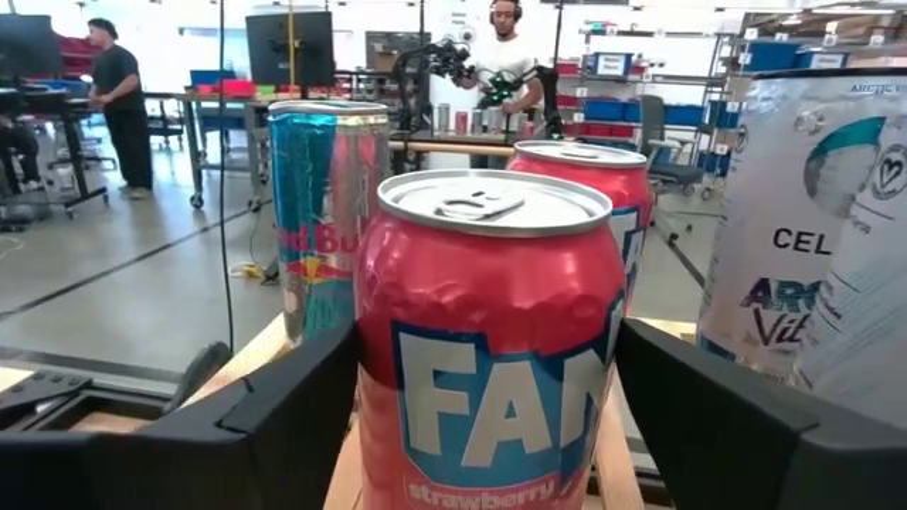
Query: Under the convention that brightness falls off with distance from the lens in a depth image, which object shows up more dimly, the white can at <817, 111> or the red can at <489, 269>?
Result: the white can
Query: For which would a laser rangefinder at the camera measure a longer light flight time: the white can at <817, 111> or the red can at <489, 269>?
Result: the white can
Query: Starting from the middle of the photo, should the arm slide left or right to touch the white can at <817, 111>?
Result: right
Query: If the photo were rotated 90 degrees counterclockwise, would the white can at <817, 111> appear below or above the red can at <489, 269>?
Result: above
